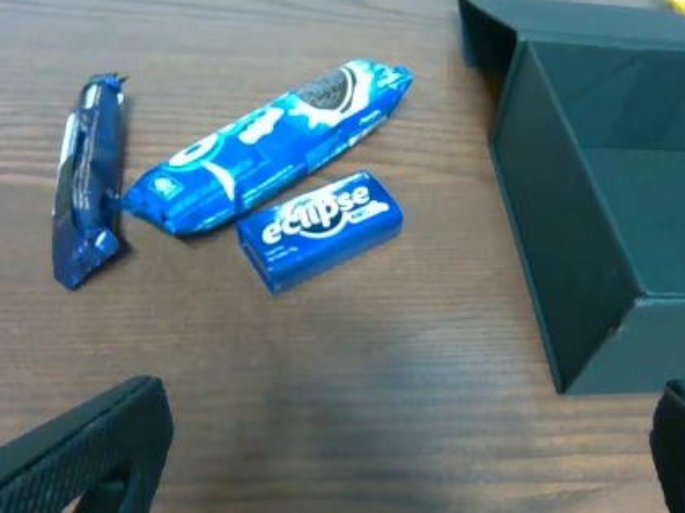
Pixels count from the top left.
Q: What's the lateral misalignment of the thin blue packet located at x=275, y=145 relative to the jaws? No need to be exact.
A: Relative to the jaws, the side-to-side position of the thin blue packet located at x=275, y=145 is 69 mm left.
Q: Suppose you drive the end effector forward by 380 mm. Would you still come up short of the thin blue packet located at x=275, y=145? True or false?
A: False.
